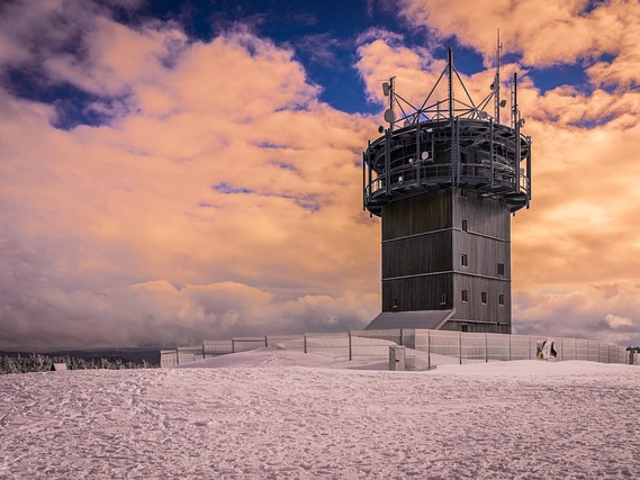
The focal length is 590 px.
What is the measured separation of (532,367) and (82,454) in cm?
2455

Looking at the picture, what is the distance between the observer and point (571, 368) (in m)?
30.0

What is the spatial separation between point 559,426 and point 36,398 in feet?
39.1

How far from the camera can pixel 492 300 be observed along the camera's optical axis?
4484cm

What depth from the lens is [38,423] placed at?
1236cm

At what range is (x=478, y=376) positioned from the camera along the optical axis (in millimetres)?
22770

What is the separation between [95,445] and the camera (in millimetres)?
10788

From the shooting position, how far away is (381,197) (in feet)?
158

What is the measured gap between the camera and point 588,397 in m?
16.4

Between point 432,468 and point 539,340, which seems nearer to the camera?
point 432,468

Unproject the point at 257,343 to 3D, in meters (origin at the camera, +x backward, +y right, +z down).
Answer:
(-38.00, -4.04, 6.65)

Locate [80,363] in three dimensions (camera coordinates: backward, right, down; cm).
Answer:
(-3366, -1355, 700)

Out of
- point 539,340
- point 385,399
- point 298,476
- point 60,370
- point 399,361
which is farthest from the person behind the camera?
point 539,340

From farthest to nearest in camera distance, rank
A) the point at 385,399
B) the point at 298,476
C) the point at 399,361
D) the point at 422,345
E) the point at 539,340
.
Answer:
the point at 539,340, the point at 422,345, the point at 399,361, the point at 385,399, the point at 298,476

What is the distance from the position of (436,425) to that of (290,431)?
3.07 metres

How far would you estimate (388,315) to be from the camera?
46.0 meters

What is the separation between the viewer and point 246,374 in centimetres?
1902

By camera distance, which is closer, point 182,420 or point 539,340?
point 182,420

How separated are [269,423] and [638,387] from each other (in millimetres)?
13169

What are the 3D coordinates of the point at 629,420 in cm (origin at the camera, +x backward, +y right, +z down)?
(-1259, 668, 391)

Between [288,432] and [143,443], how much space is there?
2742 mm

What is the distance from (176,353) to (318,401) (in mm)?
28349
